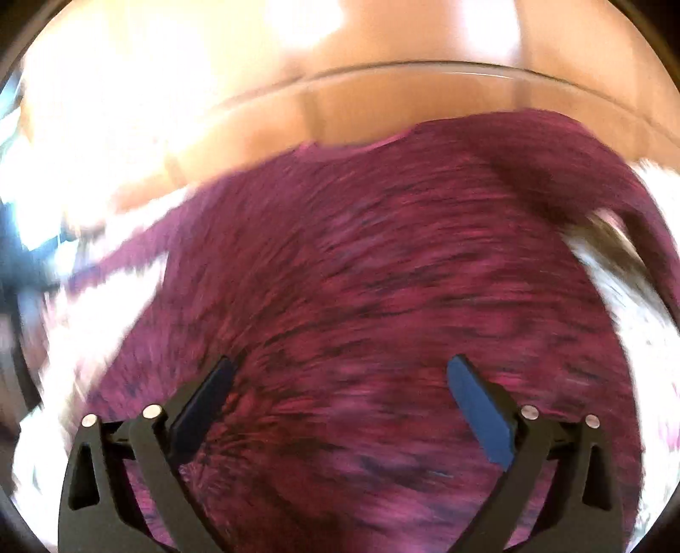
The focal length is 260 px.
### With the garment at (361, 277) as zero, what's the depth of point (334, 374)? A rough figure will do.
I'd say -33 mm.

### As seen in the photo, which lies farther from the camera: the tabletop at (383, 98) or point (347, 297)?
The farther one is the tabletop at (383, 98).

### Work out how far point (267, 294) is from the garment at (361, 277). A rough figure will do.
Looks like 85 mm.

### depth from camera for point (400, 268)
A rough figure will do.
It's about 190 mm away.

